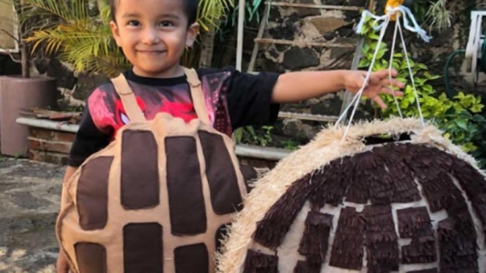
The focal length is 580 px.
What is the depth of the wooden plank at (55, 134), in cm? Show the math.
Endpoints: (28, 131), (74, 137)
Physical span ≈ 34.5 cm
Span in pixels = sqrt((74 - 28)^2 + (137 - 131)^2) = 46 px
Depth = focal length * physical span / span in pixels = 580 * 34.5 / 46 = 435.0 cm
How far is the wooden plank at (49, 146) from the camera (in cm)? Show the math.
Endpoints: (28, 142), (70, 148)
Physical span ≈ 32.1 cm
Span in pixels = sqrt((70 - 28)^2 + (148 - 142)^2) = 42 px
Depth = focal length * physical span / span in pixels = 580 * 32.1 / 42 = 443.3 cm
